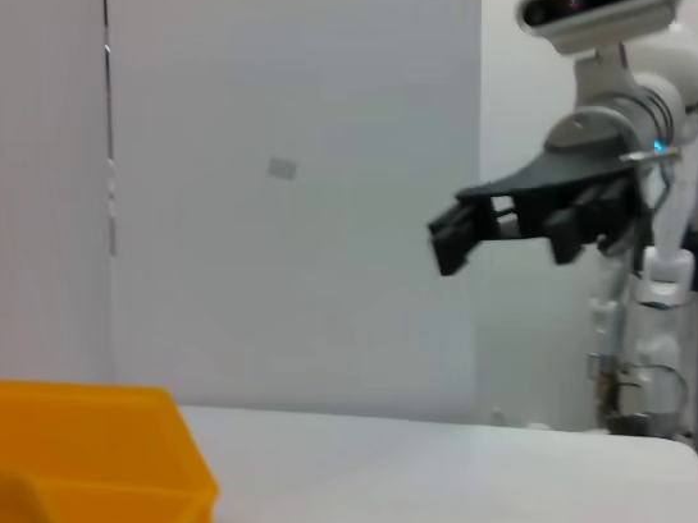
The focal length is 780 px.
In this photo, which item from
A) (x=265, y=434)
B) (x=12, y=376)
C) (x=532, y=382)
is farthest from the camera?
(x=532, y=382)

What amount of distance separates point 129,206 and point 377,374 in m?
0.324

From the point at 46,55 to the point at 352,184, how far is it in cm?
31.7

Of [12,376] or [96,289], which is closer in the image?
[12,376]

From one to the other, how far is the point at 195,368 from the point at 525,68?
1797 mm

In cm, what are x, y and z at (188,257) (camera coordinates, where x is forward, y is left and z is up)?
(83.9, 17.4, 0.4)

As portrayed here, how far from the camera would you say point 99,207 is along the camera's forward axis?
0.801 metres

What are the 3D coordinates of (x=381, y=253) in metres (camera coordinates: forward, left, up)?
(0.806, -0.033, 0.008)

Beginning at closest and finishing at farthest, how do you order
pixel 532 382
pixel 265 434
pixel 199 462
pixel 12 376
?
pixel 199 462
pixel 12 376
pixel 265 434
pixel 532 382

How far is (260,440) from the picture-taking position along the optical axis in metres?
0.776

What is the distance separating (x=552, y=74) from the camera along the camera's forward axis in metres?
2.345

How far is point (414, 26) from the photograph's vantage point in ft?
2.566

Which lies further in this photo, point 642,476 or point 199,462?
point 642,476

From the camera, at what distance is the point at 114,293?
0.836 meters

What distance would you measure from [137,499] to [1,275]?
0.918 ft

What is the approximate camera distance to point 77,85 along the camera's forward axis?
76.0 centimetres

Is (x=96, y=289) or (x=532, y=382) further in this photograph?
(x=532, y=382)

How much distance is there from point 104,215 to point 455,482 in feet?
1.449

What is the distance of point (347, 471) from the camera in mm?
689

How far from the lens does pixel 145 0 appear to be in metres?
0.825

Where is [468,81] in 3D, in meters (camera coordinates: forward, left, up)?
(0.779, -0.118, 0.179)

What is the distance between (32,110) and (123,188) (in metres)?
0.166

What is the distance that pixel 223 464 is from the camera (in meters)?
0.709
